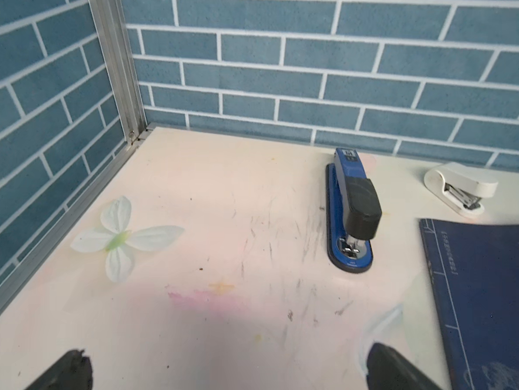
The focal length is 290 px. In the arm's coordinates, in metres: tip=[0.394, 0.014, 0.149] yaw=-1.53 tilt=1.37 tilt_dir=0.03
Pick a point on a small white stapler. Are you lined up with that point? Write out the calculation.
Small white stapler: pixel (461, 186)
Going straight down, the gripper lands: below the image
Error right in the image: about 0.255 m
Error up in the image: about 0.203 m
Image right, in the arm's axes = (cos(yaw), sin(yaw)) = (cos(-1.53), sin(-1.53)) = (0.041, -0.999)
Image up, in the arm's axes = (-sin(yaw), cos(yaw)) = (0.999, 0.041)
Move = error right * image right + error up * image up = 0.255 * (0.041, -0.999) + 0.203 * (0.999, 0.041) = (0.213, -0.246) m
Target = tip + move = (0.394, 0.014) + (0.213, -0.246) = (0.607, -0.232) m
Length of the move = sqrt(0.213^2 + (-0.246)^2) = 0.325 m
Lined up (within 0.02 m)? 0.325 >= 0.02, so no
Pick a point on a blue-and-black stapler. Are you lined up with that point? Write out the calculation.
Blue-and-black stapler: pixel (353, 213)
Going straight down, the gripper lands: below the image
Error right in the image: about 0.111 m
Error up in the image: about 0.142 m
Image right, in the arm's axes = (cos(yaw), sin(yaw)) = (cos(-1.53), sin(-1.53)) = (0.041, -0.999)
Image up, in the arm's axes = (-sin(yaw), cos(yaw)) = (0.999, 0.041)
Move = error right * image right + error up * image up = 0.111 * (0.041, -0.999) + 0.142 * (0.999, 0.041) = (0.146, -0.105) m
Target = tip + move = (0.394, 0.014) + (0.146, -0.105) = (0.540, -0.091) m
Length of the move = sqrt(0.146^2 + (-0.105)^2) = 0.180 m
Lined up (within 0.02 m)? 0.180 >= 0.02, so no
